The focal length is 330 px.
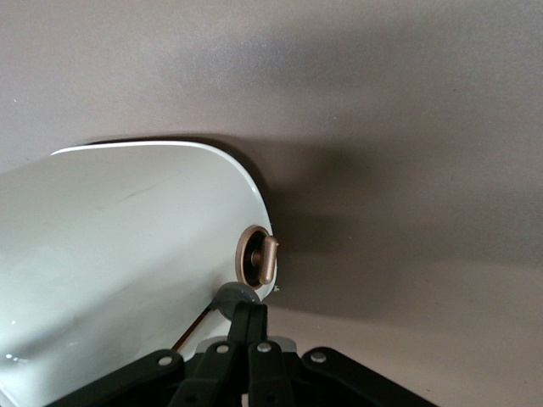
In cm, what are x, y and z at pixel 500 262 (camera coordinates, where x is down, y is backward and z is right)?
(3.3, -18.5, 12.8)

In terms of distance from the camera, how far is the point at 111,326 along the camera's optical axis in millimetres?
121

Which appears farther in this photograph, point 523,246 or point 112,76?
point 112,76

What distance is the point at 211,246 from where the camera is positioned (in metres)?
0.17

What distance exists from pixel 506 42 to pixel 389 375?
24.0 cm

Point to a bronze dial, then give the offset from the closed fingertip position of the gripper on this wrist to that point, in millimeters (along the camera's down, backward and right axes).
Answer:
[260,257], offset (-21, -47, 0)

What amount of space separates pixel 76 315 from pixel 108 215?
4.7 cm

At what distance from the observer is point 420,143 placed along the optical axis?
0.574 feet

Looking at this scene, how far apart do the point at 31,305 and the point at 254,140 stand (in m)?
0.15

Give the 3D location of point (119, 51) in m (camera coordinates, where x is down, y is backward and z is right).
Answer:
(-0.109, -0.231, -0.111)

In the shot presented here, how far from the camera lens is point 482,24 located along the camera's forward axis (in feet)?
0.47

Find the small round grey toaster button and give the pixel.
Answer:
(234, 297)

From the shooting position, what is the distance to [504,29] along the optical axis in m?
0.14

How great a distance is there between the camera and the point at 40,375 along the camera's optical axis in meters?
0.11

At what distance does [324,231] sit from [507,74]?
0.13 meters

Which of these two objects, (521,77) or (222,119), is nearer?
(521,77)

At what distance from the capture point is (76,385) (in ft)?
0.37

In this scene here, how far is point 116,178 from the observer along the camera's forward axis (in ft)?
0.57
